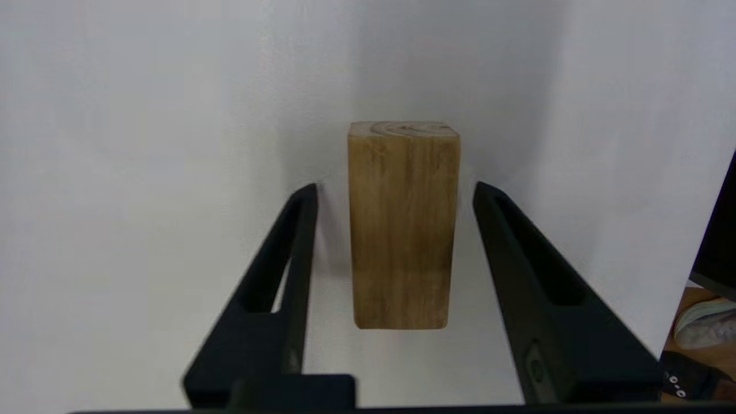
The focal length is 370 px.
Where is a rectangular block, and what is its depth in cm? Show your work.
Position in the image: (402, 153)
Opposite edges: (351, 225), (453, 225)
Size in the image = 453 - 351 = 102 px
True size ≈ 3.1 cm
Depth = focal length · true size / size in the image = 370 · 3.1 / 102 = 11.2 cm
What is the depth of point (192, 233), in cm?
12.7
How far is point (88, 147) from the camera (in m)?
0.115
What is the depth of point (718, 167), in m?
0.125
